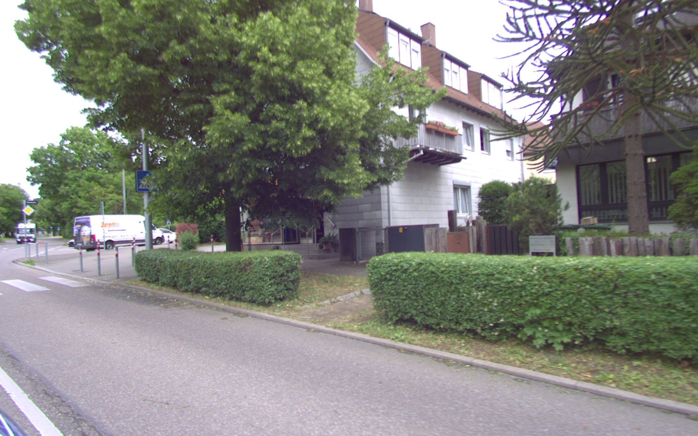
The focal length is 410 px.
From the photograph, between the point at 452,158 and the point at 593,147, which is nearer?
the point at 593,147

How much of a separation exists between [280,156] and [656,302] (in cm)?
652

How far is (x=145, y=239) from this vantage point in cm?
3135

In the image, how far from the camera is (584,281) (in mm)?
4222

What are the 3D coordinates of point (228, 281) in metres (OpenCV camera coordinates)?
(-2.32, 1.18, 7.82)

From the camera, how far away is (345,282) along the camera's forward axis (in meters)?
9.30

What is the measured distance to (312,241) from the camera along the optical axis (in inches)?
688

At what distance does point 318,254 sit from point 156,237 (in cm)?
2194

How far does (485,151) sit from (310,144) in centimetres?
1634

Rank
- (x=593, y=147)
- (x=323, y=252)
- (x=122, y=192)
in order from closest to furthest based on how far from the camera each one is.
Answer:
(x=593, y=147) < (x=323, y=252) < (x=122, y=192)

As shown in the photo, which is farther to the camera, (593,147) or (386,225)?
(386,225)

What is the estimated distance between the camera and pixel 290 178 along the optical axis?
8872 millimetres

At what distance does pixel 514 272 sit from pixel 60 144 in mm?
62128

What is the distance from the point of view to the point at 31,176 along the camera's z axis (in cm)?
5160

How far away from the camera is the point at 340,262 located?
46.5 feet

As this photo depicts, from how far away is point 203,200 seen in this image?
961cm

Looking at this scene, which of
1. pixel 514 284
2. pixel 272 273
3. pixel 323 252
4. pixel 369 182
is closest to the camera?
pixel 514 284

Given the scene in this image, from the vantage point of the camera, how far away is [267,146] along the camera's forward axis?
805 centimetres

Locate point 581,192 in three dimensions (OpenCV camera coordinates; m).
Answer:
(7.09, -0.77, 12.89)

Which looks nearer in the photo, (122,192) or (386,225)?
(386,225)

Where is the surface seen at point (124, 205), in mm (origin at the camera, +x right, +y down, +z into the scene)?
(-26956, -1494, 48534)

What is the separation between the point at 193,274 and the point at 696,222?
10669 millimetres

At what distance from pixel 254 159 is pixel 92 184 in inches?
1979
